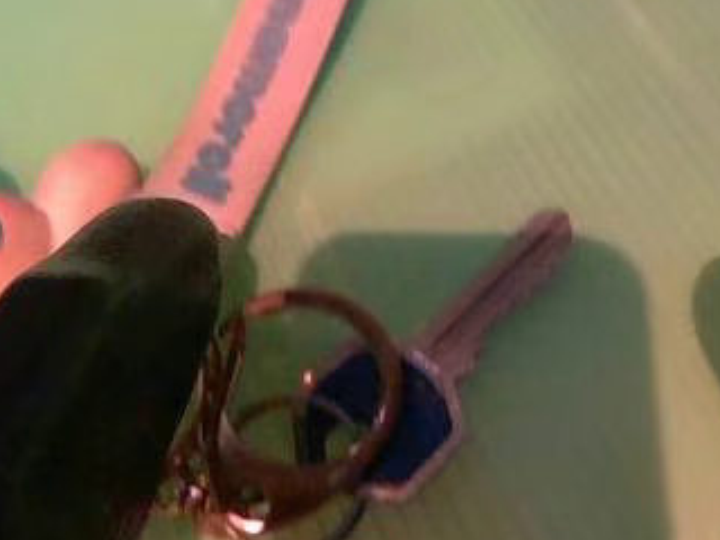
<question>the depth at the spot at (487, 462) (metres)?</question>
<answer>It's roughly 0.121 m from the lens.</answer>
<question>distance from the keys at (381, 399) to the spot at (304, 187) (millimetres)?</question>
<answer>Estimated: 41 mm.</answer>
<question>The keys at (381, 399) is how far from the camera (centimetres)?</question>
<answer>Around 11.4 cm.</answer>
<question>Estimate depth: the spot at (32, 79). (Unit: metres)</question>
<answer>Its depth is about 0.157 m.</answer>
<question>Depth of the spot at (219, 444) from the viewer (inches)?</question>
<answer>Somewhere near 4.5 in.</answer>
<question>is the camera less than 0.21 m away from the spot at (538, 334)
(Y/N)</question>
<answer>Y</answer>
